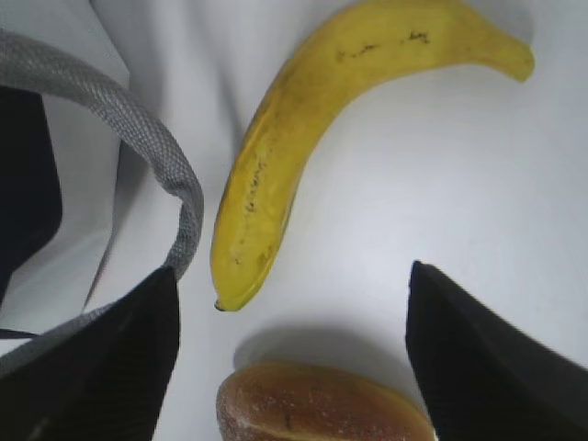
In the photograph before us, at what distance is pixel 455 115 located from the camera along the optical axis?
220mm

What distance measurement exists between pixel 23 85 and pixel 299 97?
105mm

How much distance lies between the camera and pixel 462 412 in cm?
8.7

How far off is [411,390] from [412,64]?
0.180 metres

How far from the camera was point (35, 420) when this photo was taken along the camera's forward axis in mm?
60

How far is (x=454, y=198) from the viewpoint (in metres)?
0.229

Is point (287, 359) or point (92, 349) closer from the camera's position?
point (92, 349)

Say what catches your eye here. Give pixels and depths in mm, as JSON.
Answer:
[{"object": "bread", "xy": [322, 404], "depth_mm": 225}, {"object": "banana", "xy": [303, 139], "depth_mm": 208}]

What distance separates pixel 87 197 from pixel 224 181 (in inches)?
2.81

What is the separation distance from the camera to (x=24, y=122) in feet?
0.546

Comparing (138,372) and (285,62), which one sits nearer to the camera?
(138,372)

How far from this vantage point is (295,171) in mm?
216

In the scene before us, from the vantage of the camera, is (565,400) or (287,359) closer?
(565,400)

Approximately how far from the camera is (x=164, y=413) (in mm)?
313

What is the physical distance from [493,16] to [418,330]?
0.161 metres

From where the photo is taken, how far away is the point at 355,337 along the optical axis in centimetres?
26.1

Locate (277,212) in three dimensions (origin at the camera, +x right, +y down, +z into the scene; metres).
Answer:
(-0.010, 0.004, 0.222)

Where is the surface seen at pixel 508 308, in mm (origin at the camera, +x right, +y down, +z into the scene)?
(110, 54, 235)
